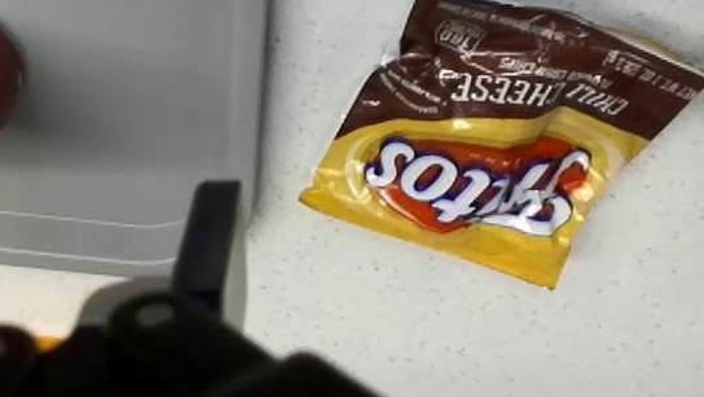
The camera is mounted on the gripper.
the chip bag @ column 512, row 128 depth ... 14.8 inches
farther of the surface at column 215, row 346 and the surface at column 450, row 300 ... The surface at column 450, row 300
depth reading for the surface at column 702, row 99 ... 15.8 inches
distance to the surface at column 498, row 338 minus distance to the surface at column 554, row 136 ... 4.6 inches
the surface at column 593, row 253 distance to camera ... 18.3 inches
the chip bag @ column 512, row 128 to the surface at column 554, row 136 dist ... 1.0 inches
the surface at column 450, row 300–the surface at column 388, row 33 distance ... 6.4 inches
